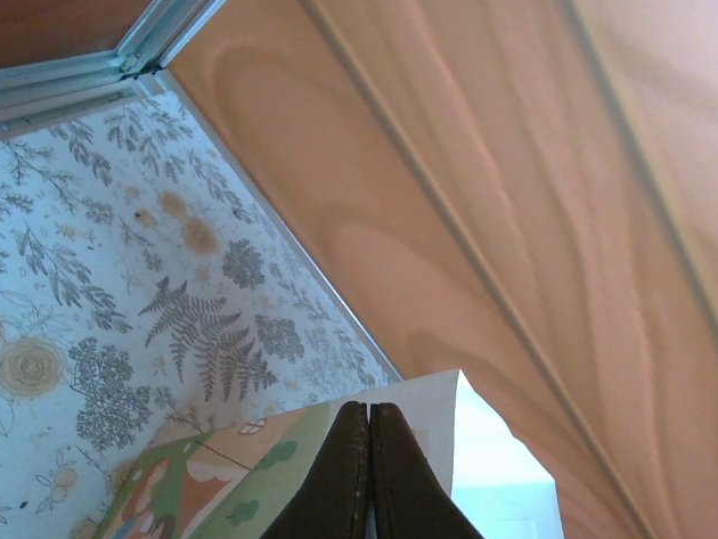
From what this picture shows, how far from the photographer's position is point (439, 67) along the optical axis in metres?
0.454

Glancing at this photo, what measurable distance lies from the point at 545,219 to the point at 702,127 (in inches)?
6.41

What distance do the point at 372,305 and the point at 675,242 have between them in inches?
14.63

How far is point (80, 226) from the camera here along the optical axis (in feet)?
1.188

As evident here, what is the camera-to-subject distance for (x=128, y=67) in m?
0.505

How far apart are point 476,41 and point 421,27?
57mm

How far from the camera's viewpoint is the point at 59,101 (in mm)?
412

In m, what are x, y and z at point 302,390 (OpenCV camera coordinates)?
(-0.062, 0.133, 0.490)

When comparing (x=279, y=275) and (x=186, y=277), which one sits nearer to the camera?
(x=186, y=277)

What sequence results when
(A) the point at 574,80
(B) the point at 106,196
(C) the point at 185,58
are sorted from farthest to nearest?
(C) the point at 185,58, (A) the point at 574,80, (B) the point at 106,196

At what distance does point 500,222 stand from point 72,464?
46.4cm

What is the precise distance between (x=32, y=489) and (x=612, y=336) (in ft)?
1.953

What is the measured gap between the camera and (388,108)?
0.492 meters

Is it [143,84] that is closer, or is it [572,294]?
[143,84]

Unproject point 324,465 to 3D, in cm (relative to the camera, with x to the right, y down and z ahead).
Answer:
(-0.5, 2.9, 6.7)

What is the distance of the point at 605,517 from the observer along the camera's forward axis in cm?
72.7

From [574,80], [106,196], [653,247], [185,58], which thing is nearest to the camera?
[106,196]

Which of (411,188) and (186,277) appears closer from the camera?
(186,277)

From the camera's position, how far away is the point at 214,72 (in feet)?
1.734

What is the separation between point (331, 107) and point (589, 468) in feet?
2.143

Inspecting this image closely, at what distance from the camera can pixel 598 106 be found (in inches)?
16.90

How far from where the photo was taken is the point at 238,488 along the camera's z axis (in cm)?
22.3

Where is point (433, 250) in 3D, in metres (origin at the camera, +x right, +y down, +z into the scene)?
(0.095, -0.025, 0.566)
